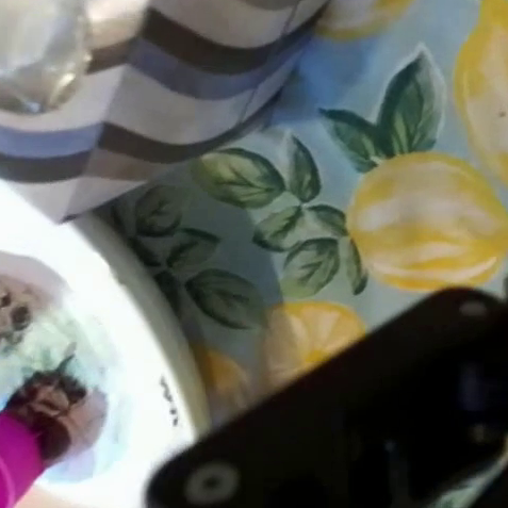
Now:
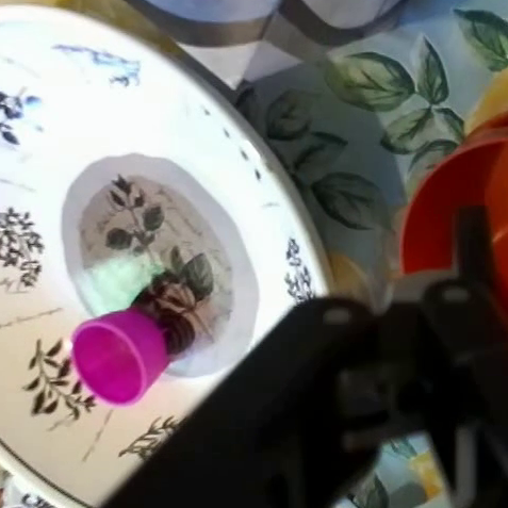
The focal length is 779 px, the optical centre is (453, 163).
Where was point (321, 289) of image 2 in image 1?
[182, 405]
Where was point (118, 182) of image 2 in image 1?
out of view
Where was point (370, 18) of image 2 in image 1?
[228, 127]
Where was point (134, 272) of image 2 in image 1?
[5, 373]
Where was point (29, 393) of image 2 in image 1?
out of view
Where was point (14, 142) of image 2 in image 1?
out of view
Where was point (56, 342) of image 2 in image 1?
out of view
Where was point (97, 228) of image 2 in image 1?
out of view
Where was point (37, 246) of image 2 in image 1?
out of view
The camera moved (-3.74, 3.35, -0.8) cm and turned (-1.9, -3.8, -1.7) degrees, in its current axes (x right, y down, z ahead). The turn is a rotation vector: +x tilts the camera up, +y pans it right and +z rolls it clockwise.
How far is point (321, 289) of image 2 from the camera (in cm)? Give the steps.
In image 1: (182, 405)
Lens distortion: small
Corrected for the turn = (182, 405) rotated by (1.9, 3.8, 1.7) degrees = (235, 365)
Shift in x = 235 - 321 = -86 px
Pixels from centre = 235 - 453 = -218 px
Depth = (focal length · move right - pixels from centre · move ahead) / shift = (779 · (-3.74) - (-218) · (-0.8)) / (-86) = (-2913.46 - 174.4) / (-86) = -3087.86 / (-86) = 35.9 cm
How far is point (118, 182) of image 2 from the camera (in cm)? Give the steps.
In image 1: out of view, so can't triangulate
Estimated depth ≈ 47.6 cm
